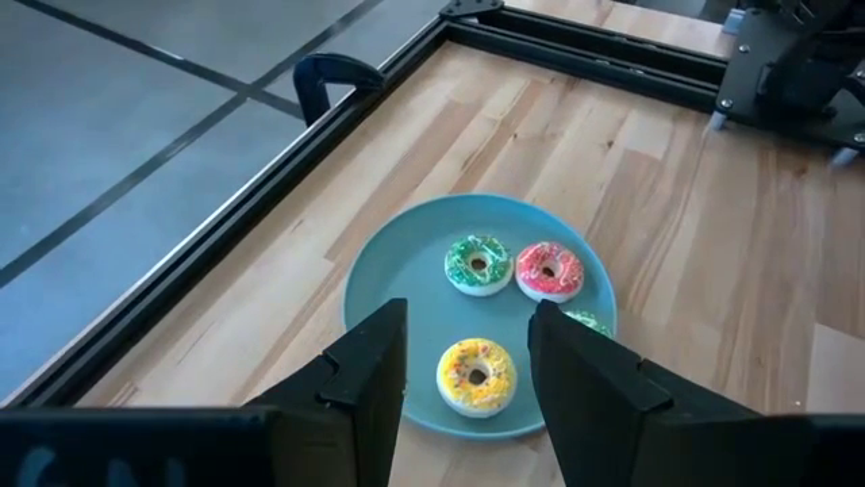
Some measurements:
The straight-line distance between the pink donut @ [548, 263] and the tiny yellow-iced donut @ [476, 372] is 10.2 centimetres.
